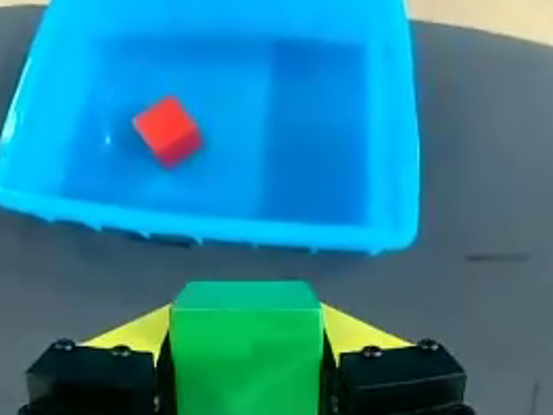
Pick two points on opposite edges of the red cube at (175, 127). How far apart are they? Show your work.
Physical size ≈ 3.2 cm
Endpoints: (148, 146), (191, 116)
Apparent size = √((191 − 148)² + (146 − 116)²) = 52 px
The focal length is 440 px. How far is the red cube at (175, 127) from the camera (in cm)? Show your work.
Distance from the camera = focal length × physical size ÷ apparent size = 440 × 3.2 ÷ 52 = 27.1 cm
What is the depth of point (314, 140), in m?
0.29
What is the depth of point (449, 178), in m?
0.28
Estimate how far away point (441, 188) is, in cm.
27.8
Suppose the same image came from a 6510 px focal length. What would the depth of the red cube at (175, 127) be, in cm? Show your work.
Distance from the camera = focal length × physical size ÷ apparent size = 6510 × 3.2 ÷ 52 = 400.6 cm
